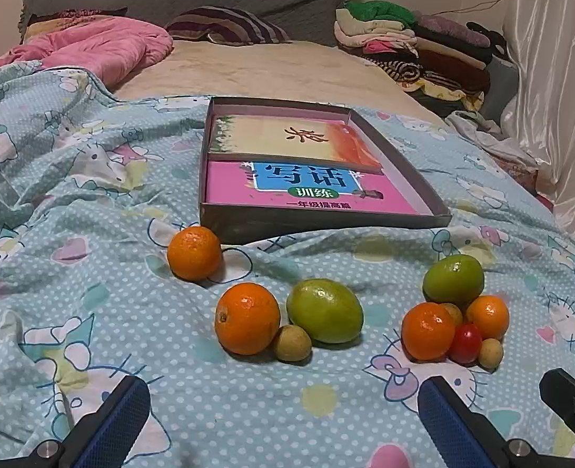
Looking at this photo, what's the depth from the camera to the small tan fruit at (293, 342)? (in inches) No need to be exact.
7

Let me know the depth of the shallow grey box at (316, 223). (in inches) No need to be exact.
10

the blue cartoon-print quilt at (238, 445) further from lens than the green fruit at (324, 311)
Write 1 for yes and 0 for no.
0

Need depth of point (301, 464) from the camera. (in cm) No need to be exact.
13

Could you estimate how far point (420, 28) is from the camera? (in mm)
1454

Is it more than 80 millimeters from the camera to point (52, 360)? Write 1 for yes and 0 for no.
1

